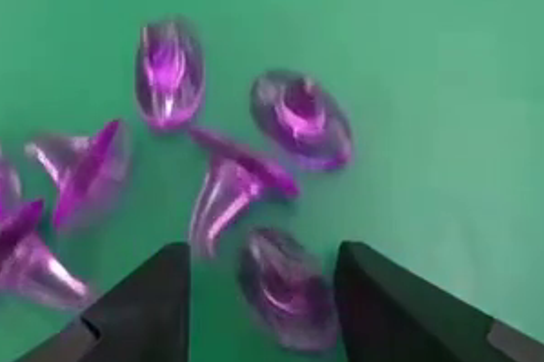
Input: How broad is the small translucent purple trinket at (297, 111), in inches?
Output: Around 0.6 inches across.
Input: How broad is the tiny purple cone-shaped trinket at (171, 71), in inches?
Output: Around 0.6 inches across.
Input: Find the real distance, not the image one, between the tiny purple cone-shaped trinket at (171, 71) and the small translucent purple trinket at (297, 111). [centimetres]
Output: I'd say 2.7 centimetres.
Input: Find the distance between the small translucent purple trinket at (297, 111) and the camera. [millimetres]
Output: Estimated at 118 millimetres.
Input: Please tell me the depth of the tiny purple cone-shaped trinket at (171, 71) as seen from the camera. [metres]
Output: Around 0.123 metres.
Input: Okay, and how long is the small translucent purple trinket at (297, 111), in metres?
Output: Probably 0.025 metres.
